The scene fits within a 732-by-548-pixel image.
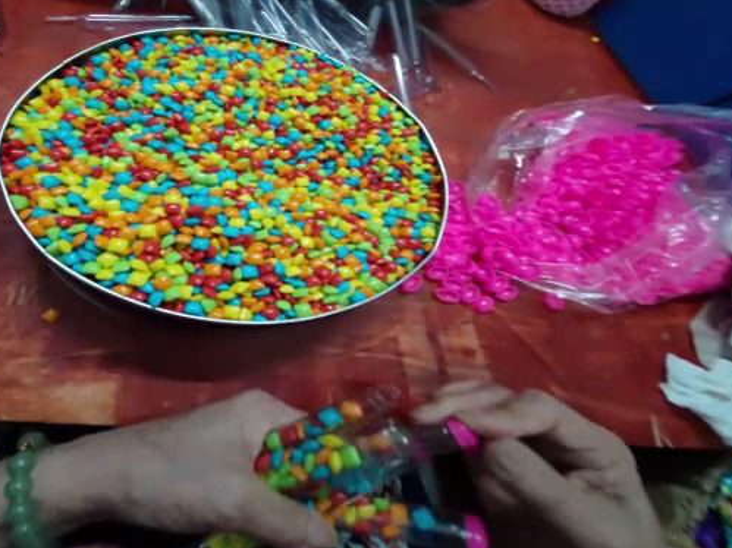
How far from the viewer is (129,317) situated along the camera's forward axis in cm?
26.4

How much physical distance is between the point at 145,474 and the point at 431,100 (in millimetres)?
433

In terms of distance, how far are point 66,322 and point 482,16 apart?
61.1 cm

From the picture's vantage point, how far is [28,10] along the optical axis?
0.274 m

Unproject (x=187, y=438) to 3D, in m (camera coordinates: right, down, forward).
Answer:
(-0.077, 0.091, 0.210)

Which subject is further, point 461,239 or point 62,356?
point 461,239

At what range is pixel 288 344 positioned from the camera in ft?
0.995

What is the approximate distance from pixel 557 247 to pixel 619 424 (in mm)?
163

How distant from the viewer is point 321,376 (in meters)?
0.310

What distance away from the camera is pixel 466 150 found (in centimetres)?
43.4

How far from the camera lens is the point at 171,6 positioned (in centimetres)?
33.3

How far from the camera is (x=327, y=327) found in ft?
1.044

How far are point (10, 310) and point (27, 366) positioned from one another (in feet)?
0.134

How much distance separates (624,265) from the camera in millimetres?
424

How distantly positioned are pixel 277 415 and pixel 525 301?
0.234m

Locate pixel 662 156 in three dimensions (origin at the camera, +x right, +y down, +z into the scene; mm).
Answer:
(264, -147, 461)

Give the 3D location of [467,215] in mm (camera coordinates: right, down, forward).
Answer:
(78, -64, 387)

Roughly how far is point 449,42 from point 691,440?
493 mm

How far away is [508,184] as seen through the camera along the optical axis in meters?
0.411
